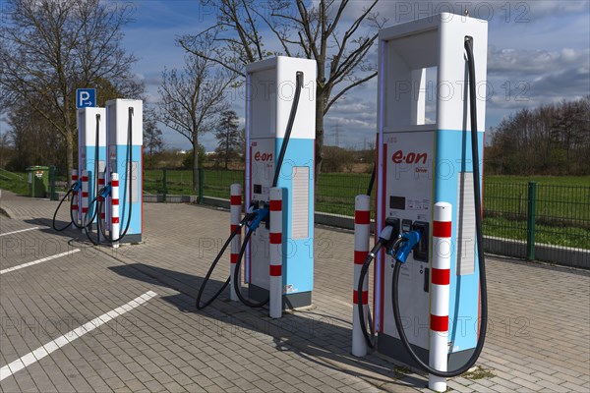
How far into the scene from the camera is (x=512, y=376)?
15.8 ft

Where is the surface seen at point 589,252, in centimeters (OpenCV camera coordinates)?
(466, 88, 909)

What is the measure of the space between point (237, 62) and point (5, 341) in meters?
14.1

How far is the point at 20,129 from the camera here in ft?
151

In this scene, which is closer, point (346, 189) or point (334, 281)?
point (334, 281)

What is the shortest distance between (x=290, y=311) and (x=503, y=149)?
2519 centimetres

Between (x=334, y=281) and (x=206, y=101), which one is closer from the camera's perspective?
(x=334, y=281)

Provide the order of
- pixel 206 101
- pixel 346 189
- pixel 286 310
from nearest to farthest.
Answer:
pixel 286 310 < pixel 346 189 < pixel 206 101

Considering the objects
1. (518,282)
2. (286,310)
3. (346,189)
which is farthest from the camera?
(346,189)

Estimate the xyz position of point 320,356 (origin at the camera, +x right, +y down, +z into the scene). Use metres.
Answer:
(0.23, 1.46, 5.25)

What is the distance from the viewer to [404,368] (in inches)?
191

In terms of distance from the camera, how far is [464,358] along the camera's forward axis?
476 cm

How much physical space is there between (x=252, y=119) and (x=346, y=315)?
2.69m

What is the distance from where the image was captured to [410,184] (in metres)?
4.75

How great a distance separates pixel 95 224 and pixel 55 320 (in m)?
7.76

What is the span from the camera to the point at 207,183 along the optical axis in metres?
20.5

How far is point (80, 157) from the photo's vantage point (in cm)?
1382

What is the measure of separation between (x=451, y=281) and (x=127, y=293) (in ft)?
15.4

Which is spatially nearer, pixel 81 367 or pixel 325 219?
pixel 81 367

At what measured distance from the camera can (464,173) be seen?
458 cm

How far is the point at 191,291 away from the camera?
25.4 feet

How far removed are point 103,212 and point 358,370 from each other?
28.1 feet

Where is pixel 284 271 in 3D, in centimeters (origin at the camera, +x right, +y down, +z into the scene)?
(-12, 86, 660)
